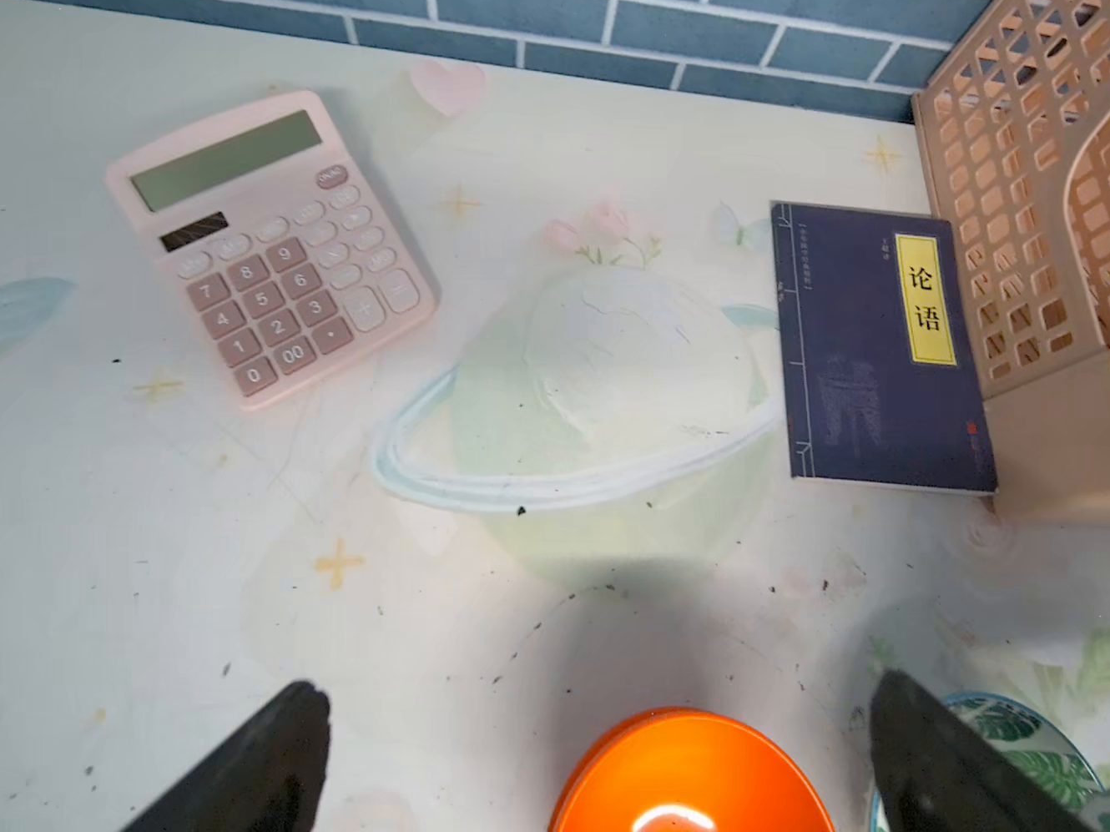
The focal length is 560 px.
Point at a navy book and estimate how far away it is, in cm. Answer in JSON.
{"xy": [877, 360], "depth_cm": 36.8}
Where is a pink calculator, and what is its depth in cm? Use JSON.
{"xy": [276, 245], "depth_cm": 31.0}
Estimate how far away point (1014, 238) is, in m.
0.351
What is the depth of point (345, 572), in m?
0.285
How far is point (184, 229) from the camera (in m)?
0.302
